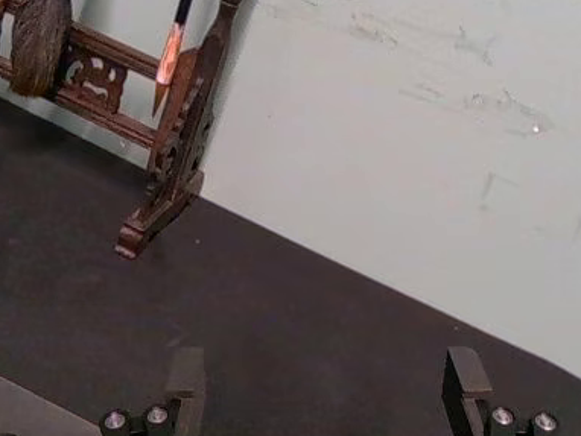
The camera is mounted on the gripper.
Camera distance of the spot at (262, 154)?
Around 0.429 m
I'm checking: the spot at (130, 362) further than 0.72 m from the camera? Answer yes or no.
No
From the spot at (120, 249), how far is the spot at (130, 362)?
Around 0.088 m
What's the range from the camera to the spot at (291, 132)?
Around 0.416 m
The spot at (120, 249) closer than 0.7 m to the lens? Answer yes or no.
Yes
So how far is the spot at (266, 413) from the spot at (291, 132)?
Around 0.191 m
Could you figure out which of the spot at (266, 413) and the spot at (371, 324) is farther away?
The spot at (371, 324)
